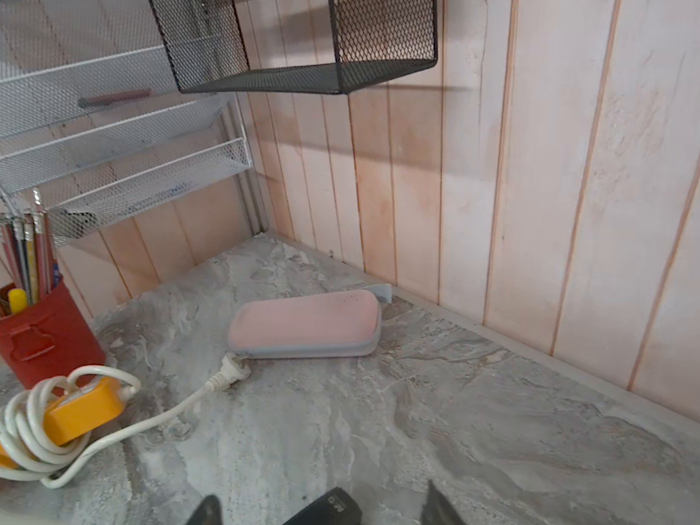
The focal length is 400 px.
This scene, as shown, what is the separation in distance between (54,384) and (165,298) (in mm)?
250

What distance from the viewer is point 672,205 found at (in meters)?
0.314

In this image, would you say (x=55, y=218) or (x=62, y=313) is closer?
(x=62, y=313)

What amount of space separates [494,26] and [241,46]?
369 millimetres

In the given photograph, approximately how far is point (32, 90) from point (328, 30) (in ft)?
1.275

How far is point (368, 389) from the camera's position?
396 millimetres

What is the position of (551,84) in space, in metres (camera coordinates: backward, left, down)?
(-0.346, -0.162, -0.133)

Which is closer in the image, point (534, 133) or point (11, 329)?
point (534, 133)

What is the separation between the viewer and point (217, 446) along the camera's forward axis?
0.364m

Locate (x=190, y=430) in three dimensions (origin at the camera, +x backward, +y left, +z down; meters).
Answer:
(-0.385, 0.161, 0.157)

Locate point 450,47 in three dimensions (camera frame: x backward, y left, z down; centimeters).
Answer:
(-39.8, -9.3, -18.8)

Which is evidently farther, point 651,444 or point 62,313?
point 62,313

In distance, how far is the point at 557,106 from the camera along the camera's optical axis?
13.72 inches

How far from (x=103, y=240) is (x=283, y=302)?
1.207 ft

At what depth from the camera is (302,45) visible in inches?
21.09

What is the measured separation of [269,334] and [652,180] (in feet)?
1.193

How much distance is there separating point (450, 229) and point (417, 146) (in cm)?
9.6

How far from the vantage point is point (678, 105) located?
293 mm

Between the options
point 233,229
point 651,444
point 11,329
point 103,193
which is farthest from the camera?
point 233,229

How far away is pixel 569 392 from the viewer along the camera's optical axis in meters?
0.363

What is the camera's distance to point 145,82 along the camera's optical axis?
603mm

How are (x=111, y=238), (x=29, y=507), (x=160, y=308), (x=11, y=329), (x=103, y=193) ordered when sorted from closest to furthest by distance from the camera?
(x=29, y=507)
(x=11, y=329)
(x=103, y=193)
(x=160, y=308)
(x=111, y=238)

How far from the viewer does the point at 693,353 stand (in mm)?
335
